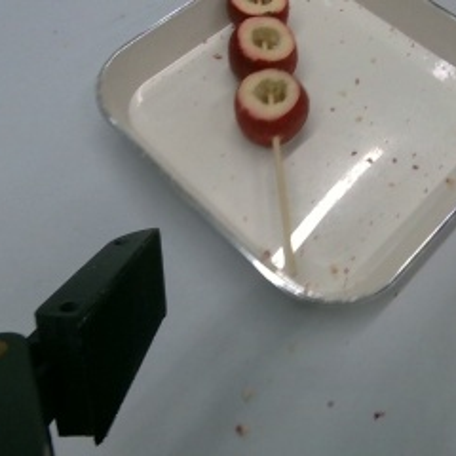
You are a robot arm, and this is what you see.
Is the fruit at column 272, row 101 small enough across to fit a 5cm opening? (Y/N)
Y
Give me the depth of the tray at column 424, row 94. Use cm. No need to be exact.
19cm
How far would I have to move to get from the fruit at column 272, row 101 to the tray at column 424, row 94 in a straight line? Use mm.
75mm
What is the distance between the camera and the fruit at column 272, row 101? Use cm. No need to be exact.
17cm
